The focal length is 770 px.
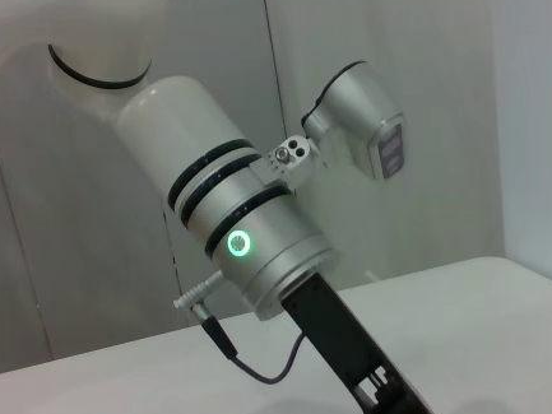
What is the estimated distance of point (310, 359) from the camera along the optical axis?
682 mm

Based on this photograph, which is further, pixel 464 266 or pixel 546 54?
pixel 464 266

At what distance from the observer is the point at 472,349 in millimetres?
660

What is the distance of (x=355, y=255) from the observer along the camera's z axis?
4.887 ft

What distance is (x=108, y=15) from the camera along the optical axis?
0.417 m

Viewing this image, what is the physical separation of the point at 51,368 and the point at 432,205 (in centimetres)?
61.8

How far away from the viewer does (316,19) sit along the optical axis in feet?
4.530

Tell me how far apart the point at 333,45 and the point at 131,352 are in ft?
2.501

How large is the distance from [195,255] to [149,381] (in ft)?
3.332

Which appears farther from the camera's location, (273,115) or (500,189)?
(273,115)

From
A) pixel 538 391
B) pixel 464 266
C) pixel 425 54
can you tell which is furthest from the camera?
pixel 425 54

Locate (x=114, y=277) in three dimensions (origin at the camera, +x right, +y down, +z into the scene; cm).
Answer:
(-34.4, 15.0, 167.6)

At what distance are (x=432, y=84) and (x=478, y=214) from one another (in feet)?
0.630

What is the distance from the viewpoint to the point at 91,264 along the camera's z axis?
1655mm

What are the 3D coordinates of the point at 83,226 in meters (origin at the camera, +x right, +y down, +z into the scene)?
(-0.395, 0.040, 1.628)

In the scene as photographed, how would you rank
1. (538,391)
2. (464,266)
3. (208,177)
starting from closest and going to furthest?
1. (208,177)
2. (538,391)
3. (464,266)

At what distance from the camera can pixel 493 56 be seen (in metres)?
0.802

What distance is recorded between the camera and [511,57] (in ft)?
2.530

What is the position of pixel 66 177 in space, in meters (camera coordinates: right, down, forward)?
(-0.417, -0.058, 1.591)

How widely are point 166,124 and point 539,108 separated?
452 mm

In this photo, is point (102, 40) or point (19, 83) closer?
point (102, 40)

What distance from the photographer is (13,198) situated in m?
1.579

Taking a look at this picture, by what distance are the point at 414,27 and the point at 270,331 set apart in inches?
20.86
